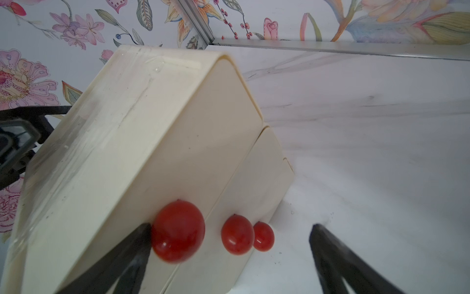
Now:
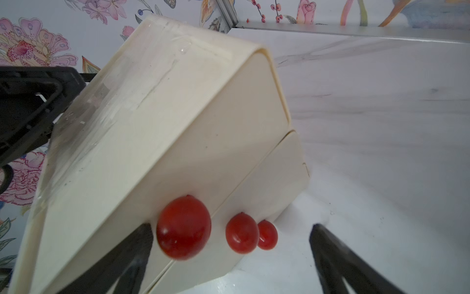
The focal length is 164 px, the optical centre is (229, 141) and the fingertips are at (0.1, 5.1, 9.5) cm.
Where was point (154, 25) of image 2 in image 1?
[127, 53]
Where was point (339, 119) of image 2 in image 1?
[299, 126]
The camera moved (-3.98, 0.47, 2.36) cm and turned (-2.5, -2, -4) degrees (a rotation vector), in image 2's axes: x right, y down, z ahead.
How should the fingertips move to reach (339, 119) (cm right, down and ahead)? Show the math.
Match in image 1: (299, 126)
Lens distortion: small
Without the rotation = (299, 126) rotated by (2.5, 2, 4) degrees = (307, 124)
Disparity in x = 307 - 339 = -32 px
Pixels from centre = 307 - 229 = 78 px
Depth = (focal length * move right - pixels from centre * move ahead) / disparity = (164 * (-3.98) - 78 * 2.36) / (-32) = (-652.72 - 184.08) / (-32) = -836.8 / (-32) = 26.1 cm
Right of the camera ≈ 17.5 cm
Down from the camera ≈ -3.3 cm
Offset = (right, down, depth) - fingertips = (17.5, -3.3, 26.1) - (0.1, 5.1, 9.5) = (17.4, -8.4, 16.6) cm
Between the fingers? no
